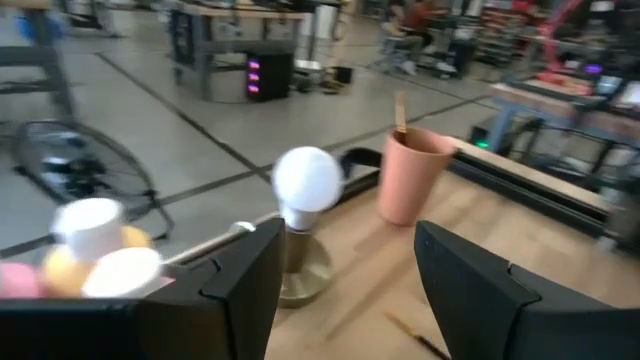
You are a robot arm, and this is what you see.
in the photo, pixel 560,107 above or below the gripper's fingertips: above
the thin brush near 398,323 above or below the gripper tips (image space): below
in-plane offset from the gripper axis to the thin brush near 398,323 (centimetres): 6.6 right, 18.8 down
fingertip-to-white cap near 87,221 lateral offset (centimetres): 12.4 left
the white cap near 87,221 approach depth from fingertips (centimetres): 4.2
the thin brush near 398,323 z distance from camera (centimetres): 32.3
